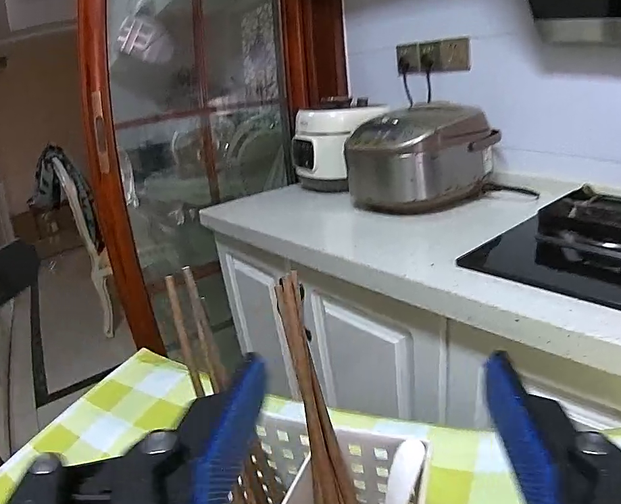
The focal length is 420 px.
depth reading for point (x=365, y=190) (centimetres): 88.7
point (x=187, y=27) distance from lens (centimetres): 113.1
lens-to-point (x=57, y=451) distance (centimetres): 41.8
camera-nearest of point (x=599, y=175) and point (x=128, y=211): point (x=599, y=175)
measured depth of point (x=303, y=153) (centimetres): 111.5
